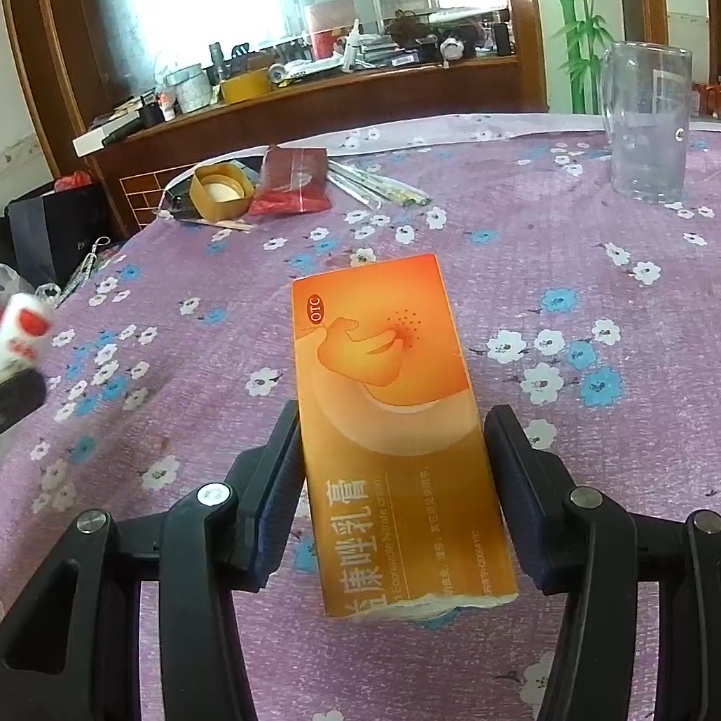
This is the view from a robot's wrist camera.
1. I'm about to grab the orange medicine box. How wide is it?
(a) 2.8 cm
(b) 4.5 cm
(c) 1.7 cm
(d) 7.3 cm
b
